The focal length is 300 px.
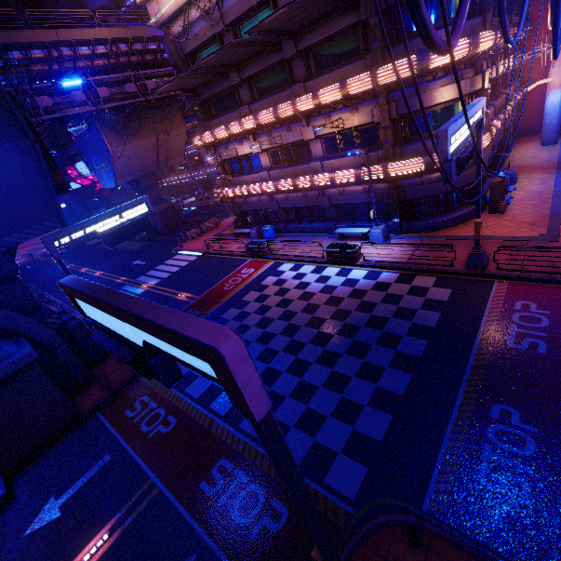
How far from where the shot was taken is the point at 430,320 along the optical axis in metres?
12.5

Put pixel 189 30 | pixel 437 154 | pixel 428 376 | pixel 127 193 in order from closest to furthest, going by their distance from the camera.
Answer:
pixel 437 154, pixel 428 376, pixel 189 30, pixel 127 193

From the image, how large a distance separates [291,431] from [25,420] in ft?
35.4

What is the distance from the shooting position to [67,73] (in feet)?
83.1

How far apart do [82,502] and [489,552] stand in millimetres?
11775

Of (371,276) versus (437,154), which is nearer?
(437,154)

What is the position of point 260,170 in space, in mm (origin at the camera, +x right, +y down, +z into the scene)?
(-1604, -9082, 24665)

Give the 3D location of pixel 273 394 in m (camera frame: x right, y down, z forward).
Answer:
(-0.28, 4.41, 11.56)

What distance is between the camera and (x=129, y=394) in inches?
554

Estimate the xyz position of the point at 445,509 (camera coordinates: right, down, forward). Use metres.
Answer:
(3.93, 5.45, 7.06)

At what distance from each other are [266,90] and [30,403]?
2217 cm

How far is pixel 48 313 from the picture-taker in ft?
49.9

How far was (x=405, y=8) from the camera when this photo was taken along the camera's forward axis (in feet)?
46.9

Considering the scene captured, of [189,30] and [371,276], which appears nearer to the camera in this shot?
[371,276]

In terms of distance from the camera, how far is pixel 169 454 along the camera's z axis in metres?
10.6

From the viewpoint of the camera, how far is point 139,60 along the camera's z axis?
29219 mm

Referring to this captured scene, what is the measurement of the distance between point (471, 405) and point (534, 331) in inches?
162

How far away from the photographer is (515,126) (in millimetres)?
31056

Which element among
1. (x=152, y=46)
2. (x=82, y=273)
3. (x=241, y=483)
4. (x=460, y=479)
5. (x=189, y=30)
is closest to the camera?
(x=460, y=479)

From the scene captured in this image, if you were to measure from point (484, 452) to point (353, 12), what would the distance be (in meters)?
19.4

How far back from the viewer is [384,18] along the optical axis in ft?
47.8

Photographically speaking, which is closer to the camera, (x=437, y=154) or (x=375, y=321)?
(x=437, y=154)

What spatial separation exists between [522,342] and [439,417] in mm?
4312
